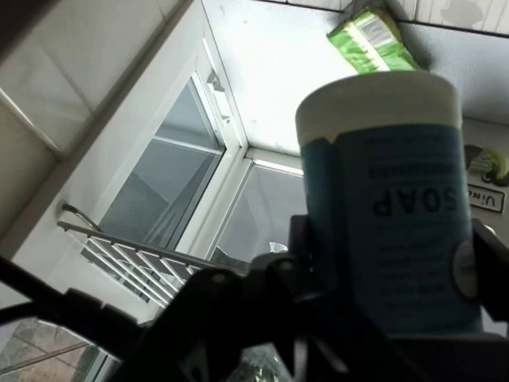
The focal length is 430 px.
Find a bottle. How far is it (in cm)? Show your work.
Location: (380, 119)
Endpoints: (308, 213), (467, 198)
Size in the image = sqrt((467 - 308)^2 + (213 - 198)^2) = 160 px
Real size: about 5.3 cm
Distance = focal length * real size / size in the image = 430 * 5.3 / 160 = 14.2 cm
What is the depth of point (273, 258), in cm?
13.0
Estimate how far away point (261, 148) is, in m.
0.80
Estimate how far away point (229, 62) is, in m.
0.63
